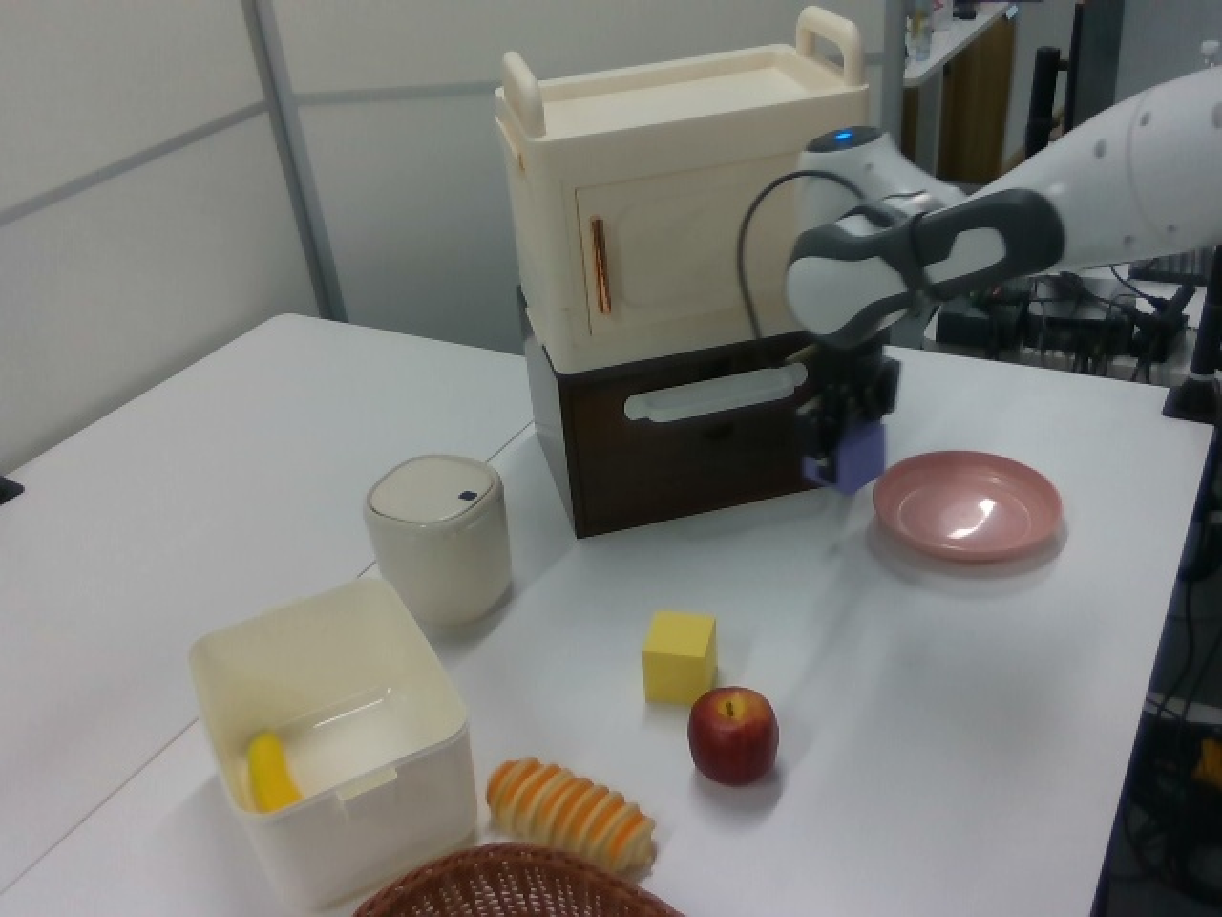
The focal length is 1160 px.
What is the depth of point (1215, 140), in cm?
68.6
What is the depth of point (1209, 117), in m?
0.690
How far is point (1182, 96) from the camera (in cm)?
71.2
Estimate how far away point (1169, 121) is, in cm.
71.2
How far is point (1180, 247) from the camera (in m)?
0.754
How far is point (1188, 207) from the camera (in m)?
0.716
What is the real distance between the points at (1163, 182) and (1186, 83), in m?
0.063
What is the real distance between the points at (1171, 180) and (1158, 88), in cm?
7.2
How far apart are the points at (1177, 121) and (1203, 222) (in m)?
0.064
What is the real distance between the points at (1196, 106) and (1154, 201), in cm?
6.0
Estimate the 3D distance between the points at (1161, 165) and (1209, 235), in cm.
5.7
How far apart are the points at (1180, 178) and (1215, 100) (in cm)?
4.7
